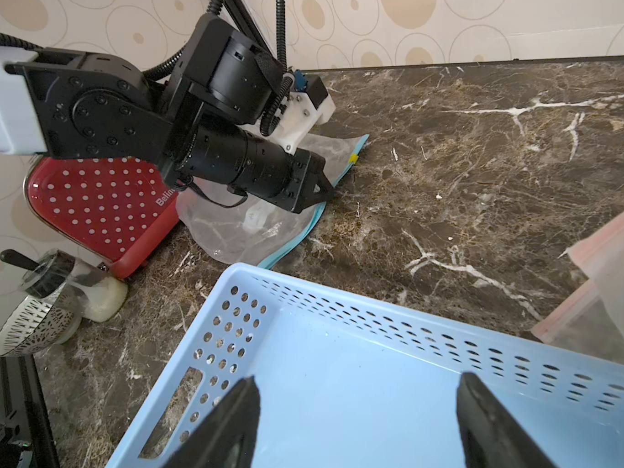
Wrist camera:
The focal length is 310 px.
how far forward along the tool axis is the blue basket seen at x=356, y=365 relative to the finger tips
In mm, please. It's 135 mm.
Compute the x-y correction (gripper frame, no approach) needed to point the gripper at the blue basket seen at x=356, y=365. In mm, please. Move 2 mm left and 155 mm down.
